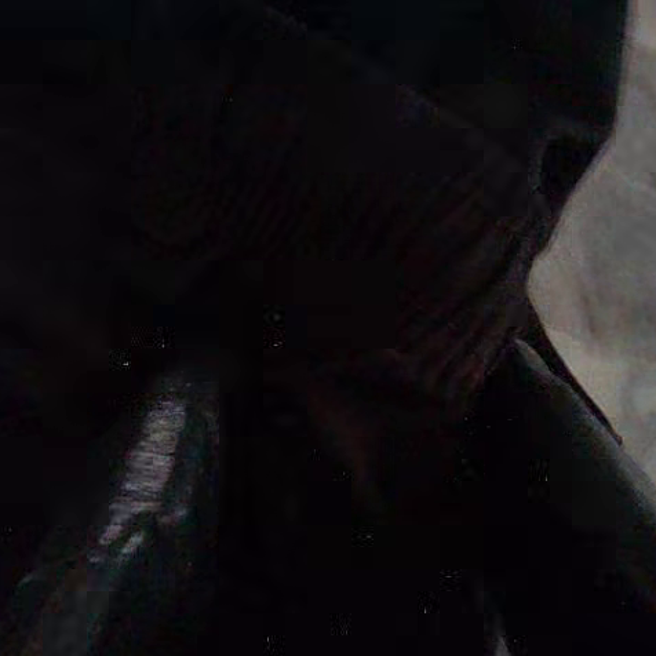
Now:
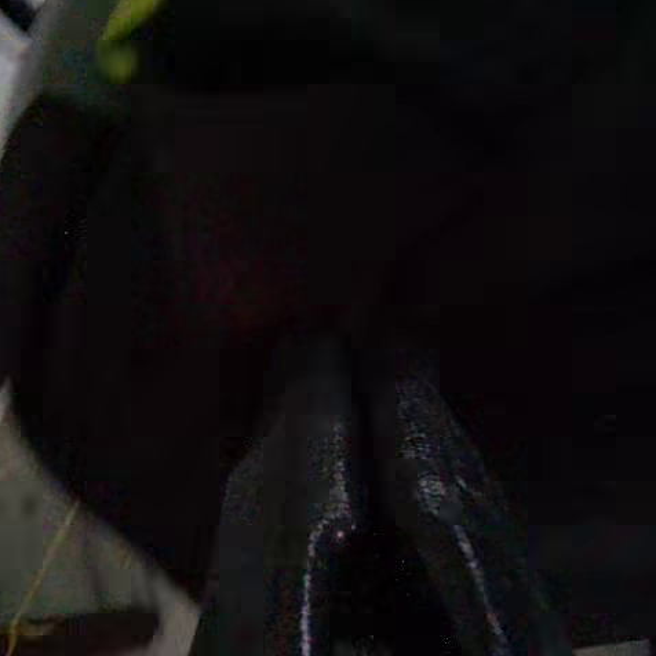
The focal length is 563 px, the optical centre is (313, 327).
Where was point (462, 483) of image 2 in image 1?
on the gripper
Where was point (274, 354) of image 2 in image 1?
on the gripper
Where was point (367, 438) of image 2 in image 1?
moved
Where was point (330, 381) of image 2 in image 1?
moved
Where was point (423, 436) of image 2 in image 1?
on the gripper
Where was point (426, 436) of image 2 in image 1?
on the gripper
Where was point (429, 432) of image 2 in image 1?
on the gripper
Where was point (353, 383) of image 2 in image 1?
moved
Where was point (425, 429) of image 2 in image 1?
on the gripper
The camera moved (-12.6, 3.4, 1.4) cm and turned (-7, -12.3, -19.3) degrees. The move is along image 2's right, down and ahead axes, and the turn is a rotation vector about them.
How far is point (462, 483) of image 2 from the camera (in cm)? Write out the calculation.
Same point in image 1: it moves with the camera, so can't triangulate
Depth by eye ≈ 6.0 cm
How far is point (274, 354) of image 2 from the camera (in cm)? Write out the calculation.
Same point in image 1: it moves with the camera, so can't triangulate
Depth by eye ≈ 7.3 cm
